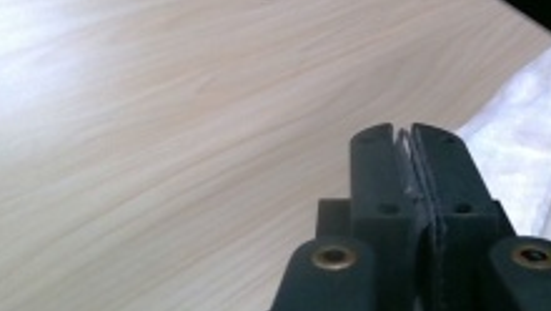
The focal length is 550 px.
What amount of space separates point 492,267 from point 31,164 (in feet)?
0.92

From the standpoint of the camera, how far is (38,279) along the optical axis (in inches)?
10.24

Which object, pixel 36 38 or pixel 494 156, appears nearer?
pixel 494 156

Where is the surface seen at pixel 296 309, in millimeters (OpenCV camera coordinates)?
(3, 18, 64)

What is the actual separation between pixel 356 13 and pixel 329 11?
0.03m

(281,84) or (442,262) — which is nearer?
(442,262)

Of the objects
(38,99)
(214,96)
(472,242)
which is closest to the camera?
(472,242)

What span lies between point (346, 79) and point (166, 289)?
8.43 inches

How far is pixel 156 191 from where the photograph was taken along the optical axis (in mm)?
304

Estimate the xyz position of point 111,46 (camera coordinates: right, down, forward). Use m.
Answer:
(-0.108, -0.073, 0.379)

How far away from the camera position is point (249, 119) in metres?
0.36

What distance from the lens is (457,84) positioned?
43.9 centimetres

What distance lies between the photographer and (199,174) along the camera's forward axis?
318 millimetres

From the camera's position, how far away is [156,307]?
260mm

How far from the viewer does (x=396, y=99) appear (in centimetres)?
40.7

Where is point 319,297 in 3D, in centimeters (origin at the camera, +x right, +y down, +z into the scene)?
(0.5, 1.7, 6.6)

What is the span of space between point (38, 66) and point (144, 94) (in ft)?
0.21

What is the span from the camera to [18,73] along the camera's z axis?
34.4cm

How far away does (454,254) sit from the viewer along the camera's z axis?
0.252ft

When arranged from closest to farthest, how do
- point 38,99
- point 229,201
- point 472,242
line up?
point 472,242
point 229,201
point 38,99

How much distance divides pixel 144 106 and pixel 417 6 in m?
0.30

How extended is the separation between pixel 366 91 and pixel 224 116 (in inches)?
4.54

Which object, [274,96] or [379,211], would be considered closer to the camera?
[379,211]
